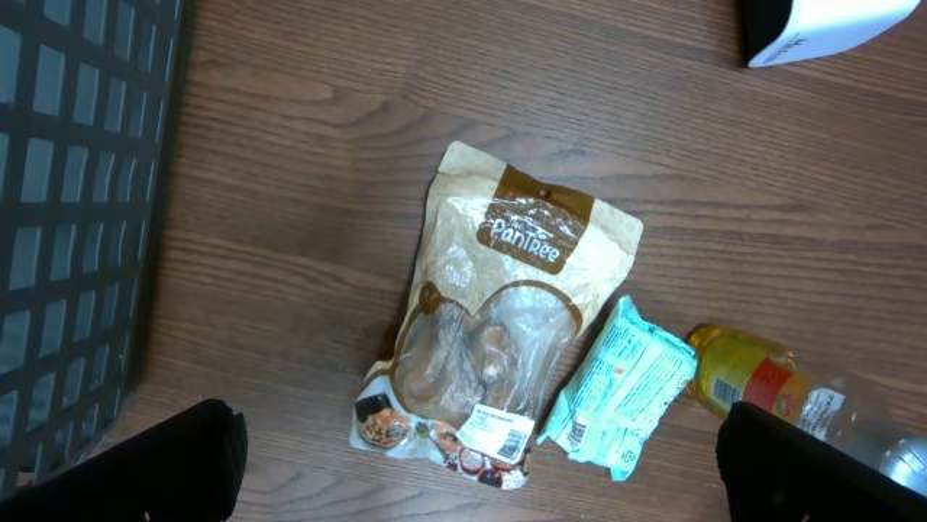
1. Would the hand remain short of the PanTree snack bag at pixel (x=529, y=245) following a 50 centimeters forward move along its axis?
no
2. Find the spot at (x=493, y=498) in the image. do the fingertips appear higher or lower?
higher
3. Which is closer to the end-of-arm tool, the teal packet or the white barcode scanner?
the teal packet
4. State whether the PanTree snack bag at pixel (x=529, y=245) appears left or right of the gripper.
right
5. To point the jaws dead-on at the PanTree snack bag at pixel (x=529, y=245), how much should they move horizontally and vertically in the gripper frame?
4.4 centimeters right, 6.3 centimeters down
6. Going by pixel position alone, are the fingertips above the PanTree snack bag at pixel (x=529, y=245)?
no
